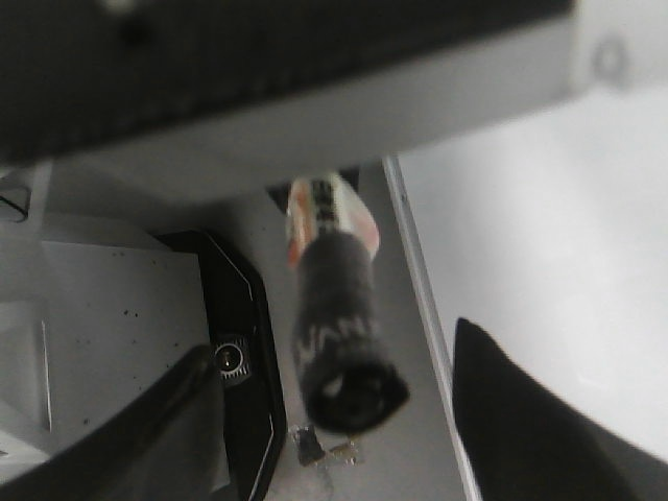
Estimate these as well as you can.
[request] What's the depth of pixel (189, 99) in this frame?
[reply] 12.1 cm
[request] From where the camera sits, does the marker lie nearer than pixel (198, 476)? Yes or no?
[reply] no
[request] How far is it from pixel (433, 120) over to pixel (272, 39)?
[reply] 6.7 cm
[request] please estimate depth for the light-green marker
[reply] I don't see any light-green marker in this image.
